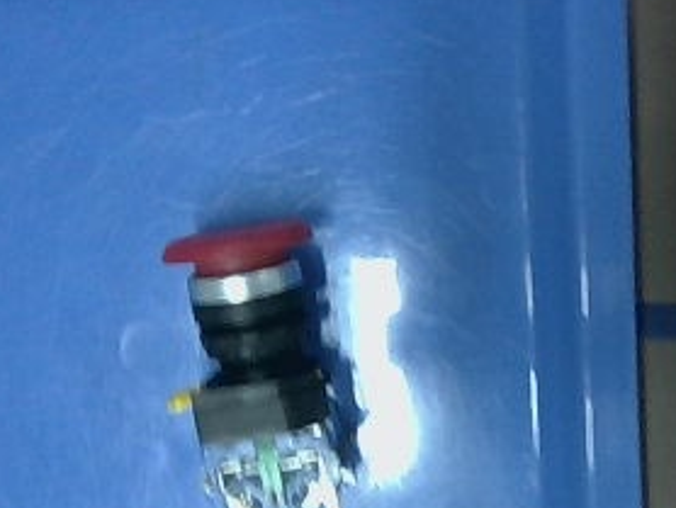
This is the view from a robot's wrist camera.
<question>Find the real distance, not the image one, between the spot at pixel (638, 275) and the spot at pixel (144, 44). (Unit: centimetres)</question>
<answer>12.7 centimetres.</answer>
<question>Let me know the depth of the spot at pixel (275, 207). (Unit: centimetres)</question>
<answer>27.0 centimetres.</answer>
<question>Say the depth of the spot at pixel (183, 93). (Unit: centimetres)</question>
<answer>27.2 centimetres.</answer>
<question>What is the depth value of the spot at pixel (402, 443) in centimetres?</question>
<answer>27.3 centimetres.</answer>
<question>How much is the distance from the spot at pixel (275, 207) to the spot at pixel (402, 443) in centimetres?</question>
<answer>6.5 centimetres.</answer>
